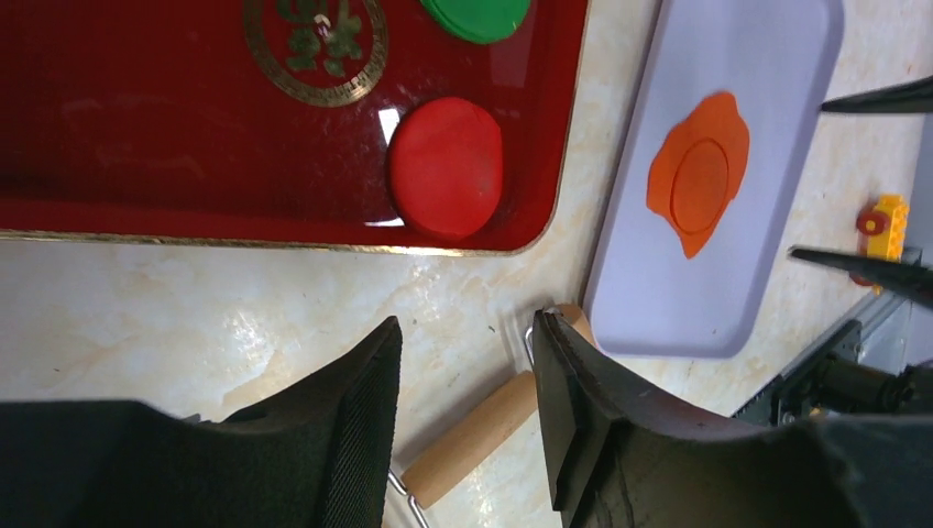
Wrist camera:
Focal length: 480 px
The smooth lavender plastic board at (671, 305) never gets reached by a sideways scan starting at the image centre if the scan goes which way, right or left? left
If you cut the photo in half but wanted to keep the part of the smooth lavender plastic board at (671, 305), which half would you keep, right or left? right
